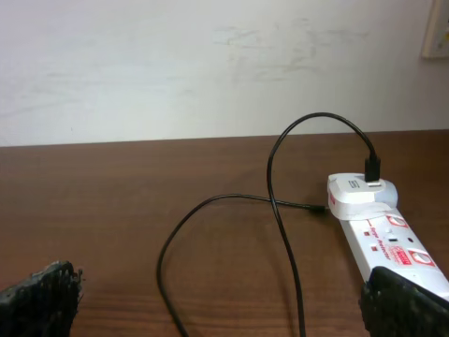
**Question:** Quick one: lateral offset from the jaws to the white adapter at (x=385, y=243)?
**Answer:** right by 0.161 metres

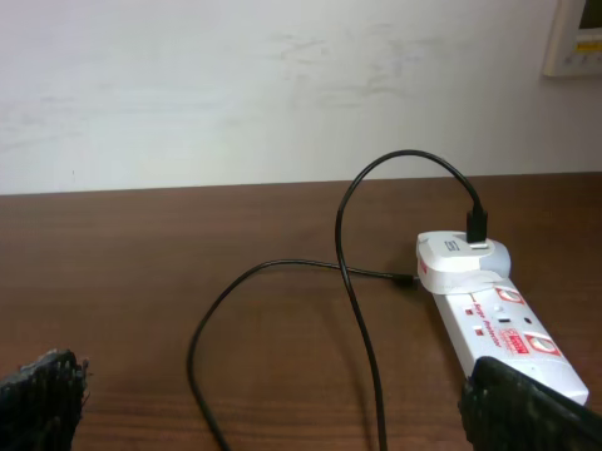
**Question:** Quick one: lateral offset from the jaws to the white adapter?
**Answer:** right by 0.161 metres

